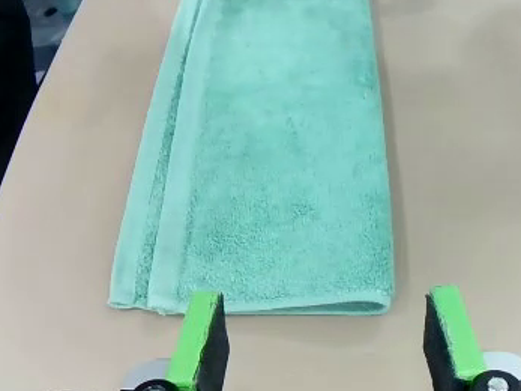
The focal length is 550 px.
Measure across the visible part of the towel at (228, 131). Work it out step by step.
True size ≈ 18.3 cm
Opposite edges: (144, 130), (383, 133)
Size in pixels = √((383 − 144)² + (133 − 130)²) = 239 px
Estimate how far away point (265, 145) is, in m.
0.396
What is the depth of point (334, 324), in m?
0.320
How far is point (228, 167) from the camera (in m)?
0.384
